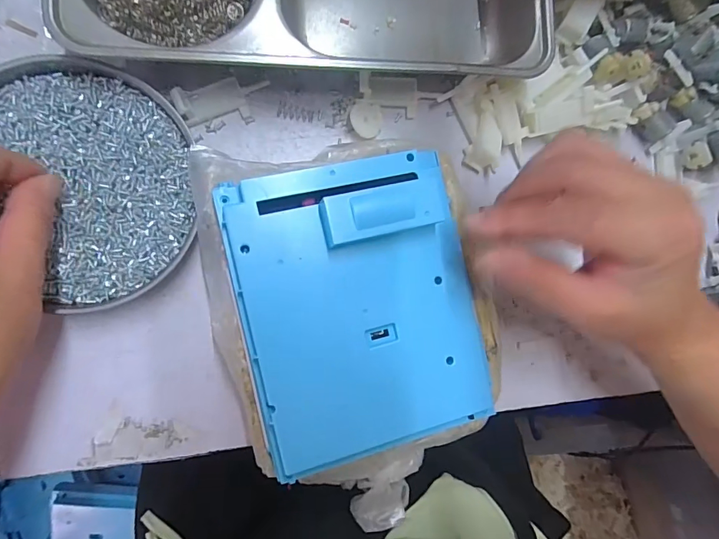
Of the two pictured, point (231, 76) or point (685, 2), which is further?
point (685, 2)

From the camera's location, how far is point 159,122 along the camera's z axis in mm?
243

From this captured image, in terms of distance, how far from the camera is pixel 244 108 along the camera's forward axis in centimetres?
27.0

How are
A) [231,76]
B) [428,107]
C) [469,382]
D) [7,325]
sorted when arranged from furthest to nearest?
[428,107], [231,76], [469,382], [7,325]

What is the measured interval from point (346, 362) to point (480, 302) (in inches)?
3.61

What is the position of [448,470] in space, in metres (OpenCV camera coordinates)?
(0.073, 0.166, 0.354)

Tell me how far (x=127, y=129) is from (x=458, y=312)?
21.4 centimetres

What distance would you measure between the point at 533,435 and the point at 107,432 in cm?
64.5

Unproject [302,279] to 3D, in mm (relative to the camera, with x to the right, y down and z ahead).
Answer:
(-29, 5, 220)

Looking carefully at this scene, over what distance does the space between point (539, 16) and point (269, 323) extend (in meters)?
0.25

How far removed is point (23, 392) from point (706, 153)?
1.575ft

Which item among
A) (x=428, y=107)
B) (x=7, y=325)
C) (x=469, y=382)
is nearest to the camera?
(x=7, y=325)

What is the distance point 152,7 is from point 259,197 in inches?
4.82

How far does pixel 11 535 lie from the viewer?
627 mm

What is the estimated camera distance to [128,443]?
0.26 m

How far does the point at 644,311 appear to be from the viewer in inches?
7.91

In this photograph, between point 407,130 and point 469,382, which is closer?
point 469,382

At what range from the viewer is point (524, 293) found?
20.4 centimetres

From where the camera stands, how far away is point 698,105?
31.9 centimetres

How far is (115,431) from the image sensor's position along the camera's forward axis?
25.7 cm

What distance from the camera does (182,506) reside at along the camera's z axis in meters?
0.35

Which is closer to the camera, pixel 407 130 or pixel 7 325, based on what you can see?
pixel 7 325

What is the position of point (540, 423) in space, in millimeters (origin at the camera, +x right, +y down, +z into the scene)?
(293, 249, 699)
